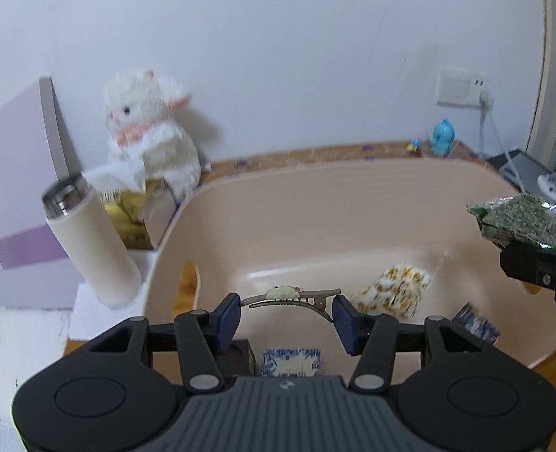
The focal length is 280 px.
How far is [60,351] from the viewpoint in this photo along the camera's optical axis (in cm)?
49.0

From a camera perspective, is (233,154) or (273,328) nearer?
(273,328)

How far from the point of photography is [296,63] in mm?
440

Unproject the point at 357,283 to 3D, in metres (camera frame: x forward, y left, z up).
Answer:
(0.278, -0.081, -0.059)

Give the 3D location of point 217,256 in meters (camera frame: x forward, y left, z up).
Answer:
(0.270, 0.059, -0.030)

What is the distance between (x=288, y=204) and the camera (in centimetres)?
26.1

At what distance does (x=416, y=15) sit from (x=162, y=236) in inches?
23.50

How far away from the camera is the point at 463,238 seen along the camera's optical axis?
0.265m

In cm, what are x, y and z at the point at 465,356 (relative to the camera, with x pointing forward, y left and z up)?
(5.9, -5.1, -3.6)

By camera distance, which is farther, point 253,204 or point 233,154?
point 233,154

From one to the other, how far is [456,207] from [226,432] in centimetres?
30.0

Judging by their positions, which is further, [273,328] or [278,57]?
[278,57]

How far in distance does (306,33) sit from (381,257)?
15.37 inches

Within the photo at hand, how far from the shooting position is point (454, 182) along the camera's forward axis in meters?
0.244

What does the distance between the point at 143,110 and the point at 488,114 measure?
745mm

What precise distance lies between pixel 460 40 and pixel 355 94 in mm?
287

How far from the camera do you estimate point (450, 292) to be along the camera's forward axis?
0.251m

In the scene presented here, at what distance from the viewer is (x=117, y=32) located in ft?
1.145

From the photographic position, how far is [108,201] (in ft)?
1.134

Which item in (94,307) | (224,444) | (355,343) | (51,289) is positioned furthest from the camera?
(51,289)

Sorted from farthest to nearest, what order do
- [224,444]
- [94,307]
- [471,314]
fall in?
1. [94,307]
2. [471,314]
3. [224,444]

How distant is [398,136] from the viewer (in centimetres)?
54.6

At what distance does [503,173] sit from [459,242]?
402mm
